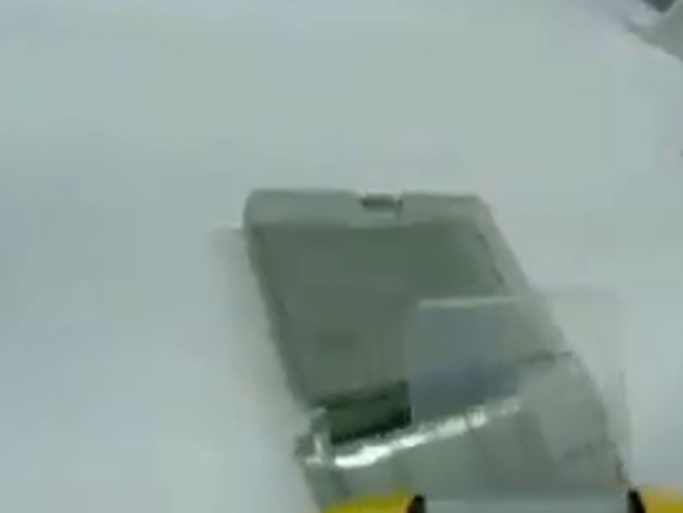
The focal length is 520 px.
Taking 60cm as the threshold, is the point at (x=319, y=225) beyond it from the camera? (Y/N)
N
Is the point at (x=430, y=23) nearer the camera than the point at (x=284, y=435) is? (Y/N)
N
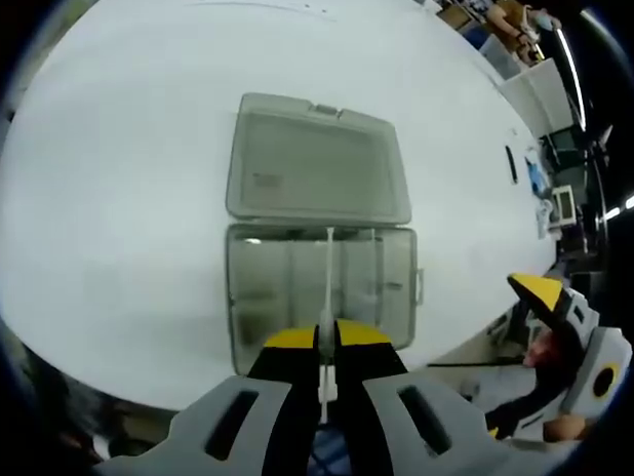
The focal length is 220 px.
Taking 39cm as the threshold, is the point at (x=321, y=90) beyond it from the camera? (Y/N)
N
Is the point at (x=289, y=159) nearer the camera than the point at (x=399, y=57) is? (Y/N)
Y
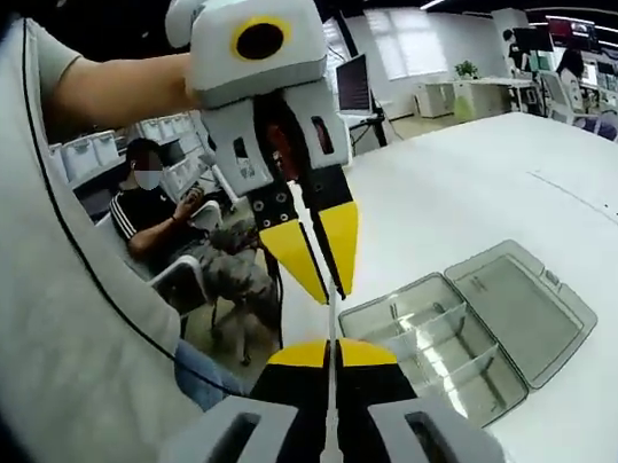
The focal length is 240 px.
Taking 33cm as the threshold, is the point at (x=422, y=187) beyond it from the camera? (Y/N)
Y
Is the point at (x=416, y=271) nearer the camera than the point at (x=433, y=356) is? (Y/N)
N
